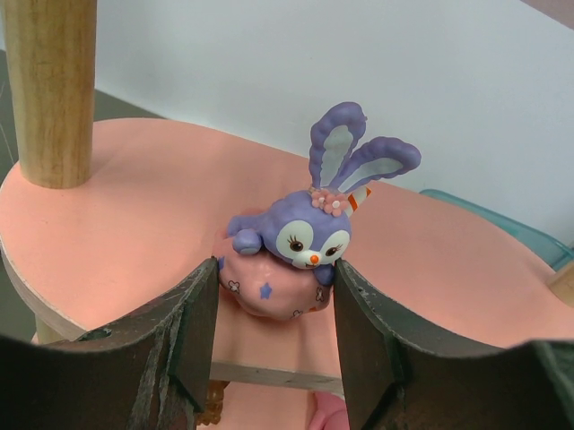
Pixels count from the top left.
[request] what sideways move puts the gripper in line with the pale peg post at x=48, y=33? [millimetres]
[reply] 79 to the left
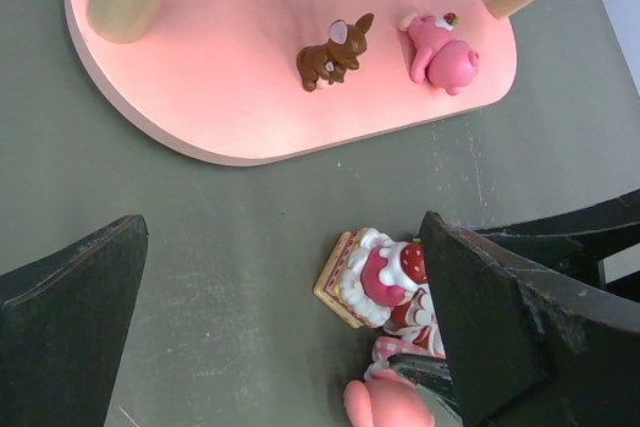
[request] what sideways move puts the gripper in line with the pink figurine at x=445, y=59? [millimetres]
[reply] 114 to the right
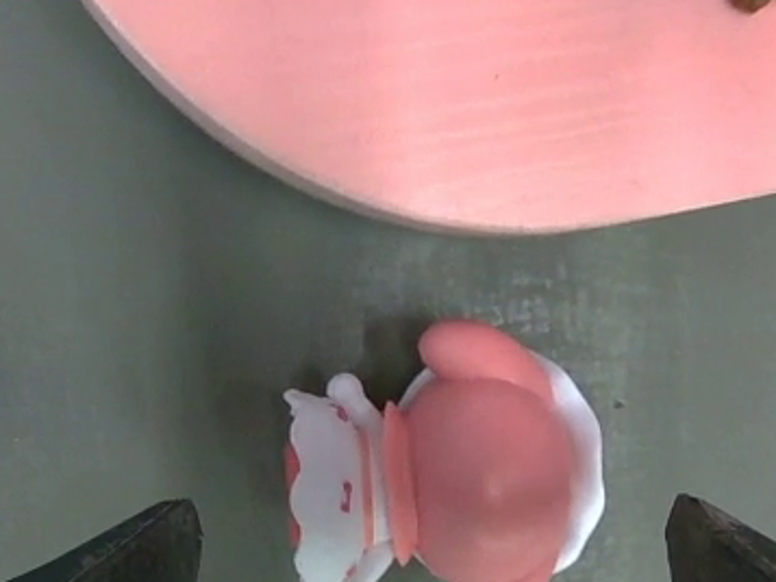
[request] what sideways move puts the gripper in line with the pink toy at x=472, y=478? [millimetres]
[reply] 7 to the right
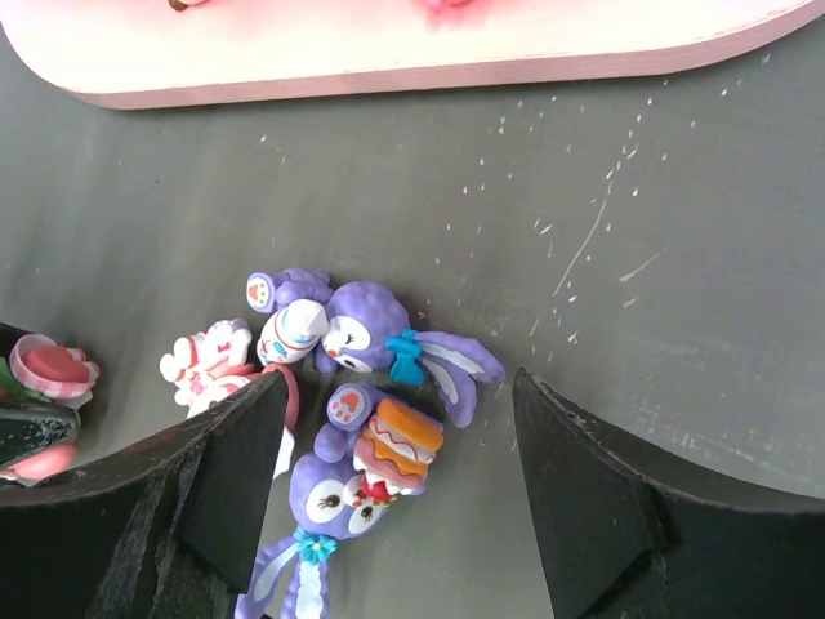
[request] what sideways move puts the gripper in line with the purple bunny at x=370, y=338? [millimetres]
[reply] 10 to the left
